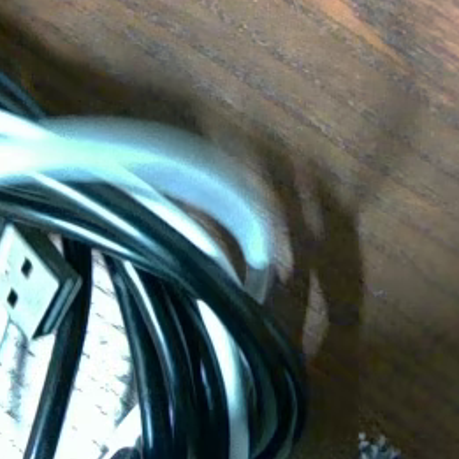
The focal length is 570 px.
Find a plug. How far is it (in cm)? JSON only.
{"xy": [32, 280], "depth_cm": 9.1}
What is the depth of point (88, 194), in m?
0.085
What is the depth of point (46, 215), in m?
0.086
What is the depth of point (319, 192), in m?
0.094
